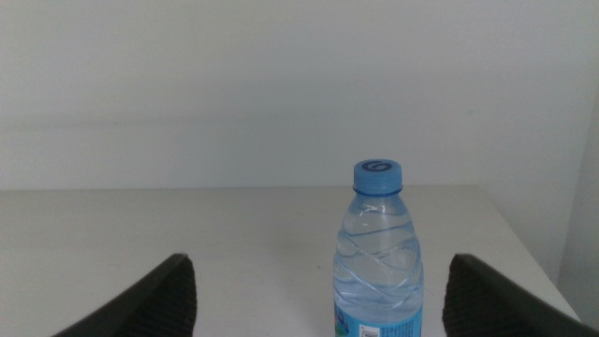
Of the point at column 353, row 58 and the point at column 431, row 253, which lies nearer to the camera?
The point at column 431, row 253.

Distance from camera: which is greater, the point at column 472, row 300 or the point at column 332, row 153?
The point at column 332, row 153.

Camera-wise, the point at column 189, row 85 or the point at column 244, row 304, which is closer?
The point at column 244, row 304.

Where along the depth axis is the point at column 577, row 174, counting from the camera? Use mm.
630 millimeters.

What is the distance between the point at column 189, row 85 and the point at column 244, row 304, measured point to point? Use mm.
347 millimeters.

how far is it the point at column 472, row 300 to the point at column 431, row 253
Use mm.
405 millimeters.

